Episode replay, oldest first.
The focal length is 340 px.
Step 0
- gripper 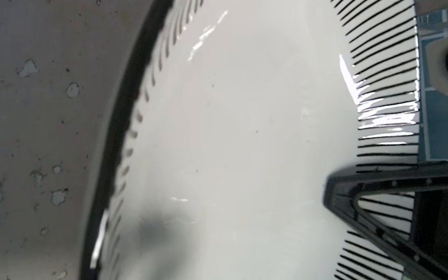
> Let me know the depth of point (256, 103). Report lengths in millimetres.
145
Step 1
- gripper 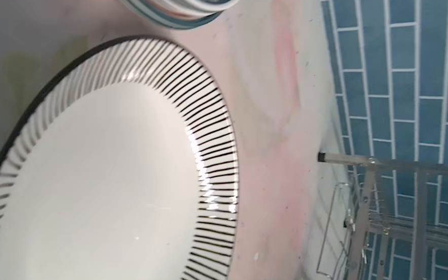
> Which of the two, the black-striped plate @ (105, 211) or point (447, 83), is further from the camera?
point (447, 83)
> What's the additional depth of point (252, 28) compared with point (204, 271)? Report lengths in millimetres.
90
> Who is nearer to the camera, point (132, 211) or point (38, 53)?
point (38, 53)
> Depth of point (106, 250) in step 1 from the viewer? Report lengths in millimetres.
207
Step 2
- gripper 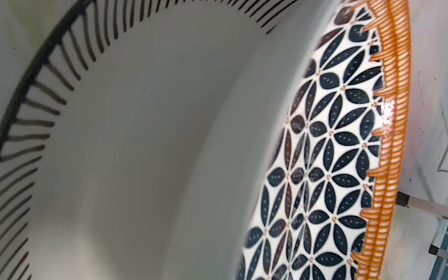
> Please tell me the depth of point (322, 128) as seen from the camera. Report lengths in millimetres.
200
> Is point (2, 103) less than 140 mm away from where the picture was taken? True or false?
true
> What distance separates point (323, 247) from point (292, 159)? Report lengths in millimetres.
62
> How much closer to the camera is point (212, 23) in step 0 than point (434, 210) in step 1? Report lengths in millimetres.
829
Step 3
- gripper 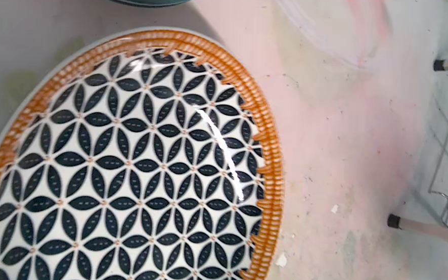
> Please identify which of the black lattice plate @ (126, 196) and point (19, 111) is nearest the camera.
point (19, 111)
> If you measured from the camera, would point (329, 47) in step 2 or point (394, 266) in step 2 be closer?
point (329, 47) in step 2
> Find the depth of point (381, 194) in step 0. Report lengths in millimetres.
192
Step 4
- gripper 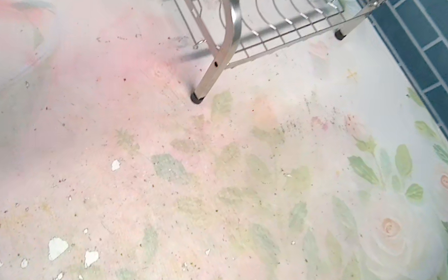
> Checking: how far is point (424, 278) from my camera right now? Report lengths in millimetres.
521
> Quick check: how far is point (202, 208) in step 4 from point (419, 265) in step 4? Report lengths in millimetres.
310
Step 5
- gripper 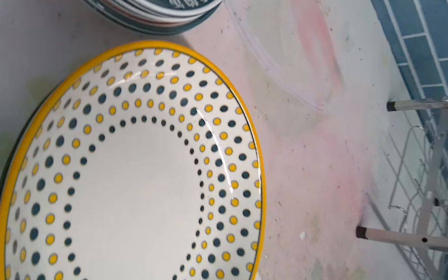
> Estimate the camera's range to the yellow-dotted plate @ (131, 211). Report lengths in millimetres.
254
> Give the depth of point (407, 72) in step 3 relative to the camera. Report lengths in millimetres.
496
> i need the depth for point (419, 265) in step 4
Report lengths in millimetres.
525
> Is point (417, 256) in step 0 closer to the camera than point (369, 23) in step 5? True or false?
true
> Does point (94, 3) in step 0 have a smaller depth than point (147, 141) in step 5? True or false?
true
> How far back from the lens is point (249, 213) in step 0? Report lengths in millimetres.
153
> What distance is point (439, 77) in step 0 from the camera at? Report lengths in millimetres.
208
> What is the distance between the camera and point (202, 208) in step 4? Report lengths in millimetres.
406
